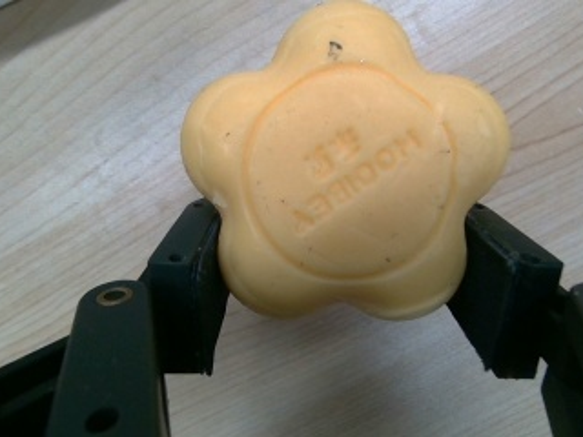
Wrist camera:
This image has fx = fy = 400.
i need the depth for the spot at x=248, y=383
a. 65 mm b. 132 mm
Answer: b.
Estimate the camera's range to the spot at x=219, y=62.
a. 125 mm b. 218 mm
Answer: a.
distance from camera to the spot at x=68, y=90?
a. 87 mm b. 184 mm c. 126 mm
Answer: c.
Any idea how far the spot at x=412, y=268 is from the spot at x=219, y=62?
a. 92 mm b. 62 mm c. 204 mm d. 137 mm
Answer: a.
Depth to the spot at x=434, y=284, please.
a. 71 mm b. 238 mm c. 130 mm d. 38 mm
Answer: a.
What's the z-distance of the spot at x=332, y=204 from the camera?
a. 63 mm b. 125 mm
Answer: a.
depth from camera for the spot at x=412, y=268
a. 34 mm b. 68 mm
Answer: b.
